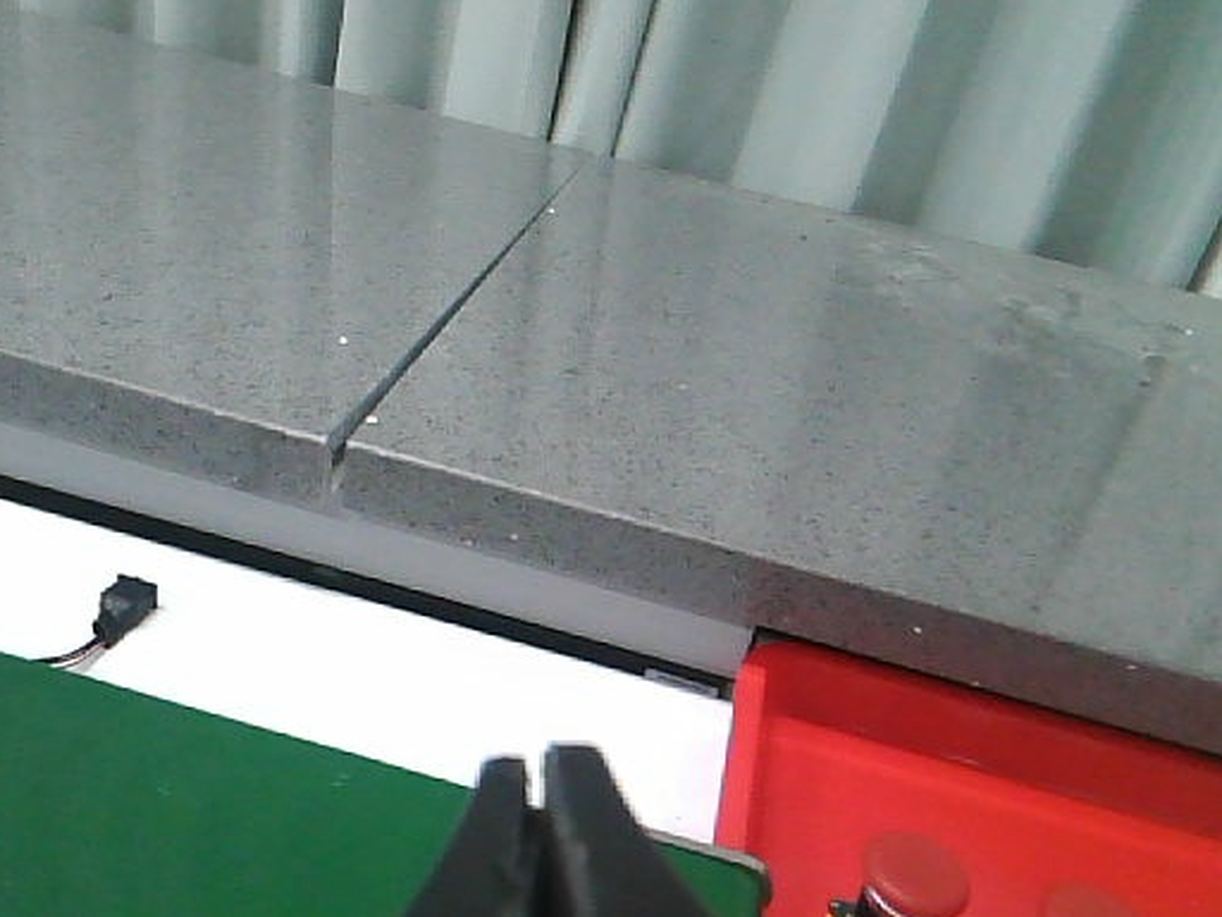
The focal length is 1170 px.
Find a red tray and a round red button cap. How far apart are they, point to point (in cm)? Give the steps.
Red tray: pixel (850, 751), depth ≈ 58.5 cm
Round red button cap: pixel (912, 872), depth ≈ 41.9 cm
Gap across the image ≈ 2.5 cm
Depth gap = 58.5 − 41.9 = 16.6 cm
Total distance = √(gap across the image² + depth gap²) = √(2.5² + 16.6²) = 16.8 cm
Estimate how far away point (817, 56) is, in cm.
106.1
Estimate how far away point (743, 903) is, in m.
0.406
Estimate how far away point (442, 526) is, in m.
0.581
